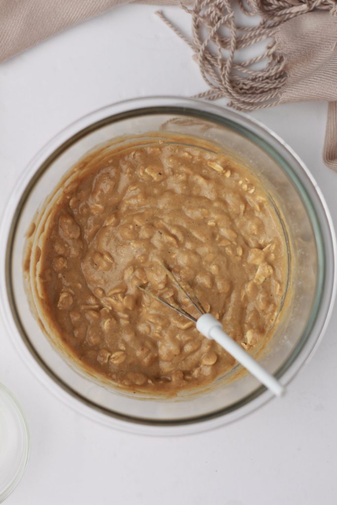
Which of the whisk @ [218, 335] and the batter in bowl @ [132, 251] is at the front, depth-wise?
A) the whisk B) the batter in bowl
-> A
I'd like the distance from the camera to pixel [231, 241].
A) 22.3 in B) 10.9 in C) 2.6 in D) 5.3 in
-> A
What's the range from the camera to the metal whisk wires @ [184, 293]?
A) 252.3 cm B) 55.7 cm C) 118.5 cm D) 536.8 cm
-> B
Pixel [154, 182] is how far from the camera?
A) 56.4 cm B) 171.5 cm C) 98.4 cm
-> A
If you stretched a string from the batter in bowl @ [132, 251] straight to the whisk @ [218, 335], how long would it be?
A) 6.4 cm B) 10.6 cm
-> B
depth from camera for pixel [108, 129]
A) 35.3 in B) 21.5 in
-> B
